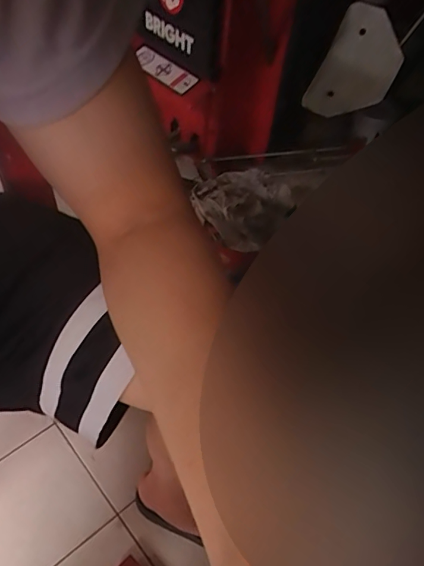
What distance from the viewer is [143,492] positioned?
0.705 m

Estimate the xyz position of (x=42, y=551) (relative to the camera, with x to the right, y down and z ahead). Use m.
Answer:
(-0.262, 0.414, 0.688)

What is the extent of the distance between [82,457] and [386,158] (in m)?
0.875

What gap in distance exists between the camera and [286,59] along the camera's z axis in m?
1.057

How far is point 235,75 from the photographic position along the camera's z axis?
41.16 inches

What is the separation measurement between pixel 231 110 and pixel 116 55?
917 mm

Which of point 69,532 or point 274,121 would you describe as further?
point 274,121

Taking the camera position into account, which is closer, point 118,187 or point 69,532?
point 118,187

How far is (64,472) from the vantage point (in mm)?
768

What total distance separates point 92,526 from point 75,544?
0.114 ft

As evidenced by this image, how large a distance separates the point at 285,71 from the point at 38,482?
3.263 ft

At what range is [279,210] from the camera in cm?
109.8

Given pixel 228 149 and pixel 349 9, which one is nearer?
pixel 349 9

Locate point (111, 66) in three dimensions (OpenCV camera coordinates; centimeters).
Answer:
(-5.2, -11.1, 23.9)

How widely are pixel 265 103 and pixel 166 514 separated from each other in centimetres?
92.0

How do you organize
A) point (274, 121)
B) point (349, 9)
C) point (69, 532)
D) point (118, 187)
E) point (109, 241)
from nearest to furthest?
point (118, 187), point (109, 241), point (69, 532), point (349, 9), point (274, 121)

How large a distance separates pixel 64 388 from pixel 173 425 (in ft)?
0.515

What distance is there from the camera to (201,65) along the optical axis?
1.049 metres

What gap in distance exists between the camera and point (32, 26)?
0.209 metres

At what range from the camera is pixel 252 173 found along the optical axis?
1.154m

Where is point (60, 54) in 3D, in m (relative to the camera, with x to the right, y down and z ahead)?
(-0.073, -0.110, 0.223)

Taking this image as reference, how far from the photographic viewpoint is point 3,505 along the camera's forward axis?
0.727 meters

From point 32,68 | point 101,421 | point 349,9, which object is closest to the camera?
point 32,68
